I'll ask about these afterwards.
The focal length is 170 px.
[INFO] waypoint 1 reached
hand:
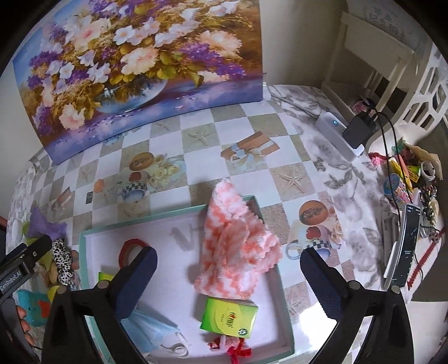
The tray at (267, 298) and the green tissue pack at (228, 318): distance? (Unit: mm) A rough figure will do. The distance is about 60 mm.
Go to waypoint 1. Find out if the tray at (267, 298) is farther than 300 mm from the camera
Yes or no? no
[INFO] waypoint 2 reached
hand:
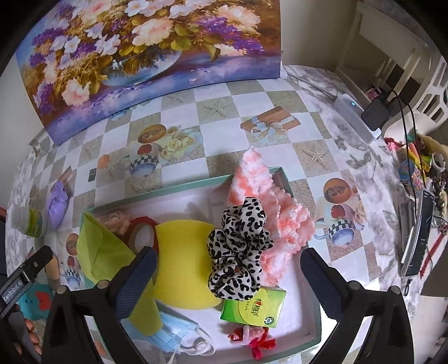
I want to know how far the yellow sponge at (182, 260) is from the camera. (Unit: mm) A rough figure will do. I'd estimate 165 mm.
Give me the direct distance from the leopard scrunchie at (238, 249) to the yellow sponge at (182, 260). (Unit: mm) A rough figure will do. Roughly 62 mm.
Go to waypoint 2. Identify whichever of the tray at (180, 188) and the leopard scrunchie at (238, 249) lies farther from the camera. The tray, I'd say.
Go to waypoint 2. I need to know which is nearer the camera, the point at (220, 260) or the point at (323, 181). The point at (220, 260) is nearer.
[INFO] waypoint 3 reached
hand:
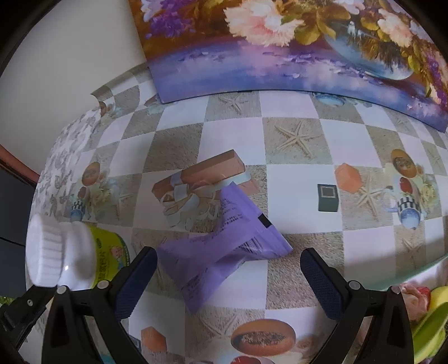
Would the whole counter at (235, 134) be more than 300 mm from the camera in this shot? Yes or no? no
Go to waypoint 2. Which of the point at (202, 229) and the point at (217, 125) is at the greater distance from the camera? The point at (217, 125), by depth.
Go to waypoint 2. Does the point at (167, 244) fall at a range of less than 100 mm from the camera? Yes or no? no
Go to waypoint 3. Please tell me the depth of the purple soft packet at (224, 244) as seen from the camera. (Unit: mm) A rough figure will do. Maybe 94 mm.
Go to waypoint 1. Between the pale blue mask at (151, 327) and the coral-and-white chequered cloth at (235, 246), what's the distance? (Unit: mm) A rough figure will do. Estimated: 164 mm.
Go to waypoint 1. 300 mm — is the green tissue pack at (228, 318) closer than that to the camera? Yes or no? yes
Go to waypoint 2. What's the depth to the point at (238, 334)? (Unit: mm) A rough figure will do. 148 mm or so.
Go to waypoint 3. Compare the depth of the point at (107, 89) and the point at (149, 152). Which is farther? The point at (107, 89) is further away.
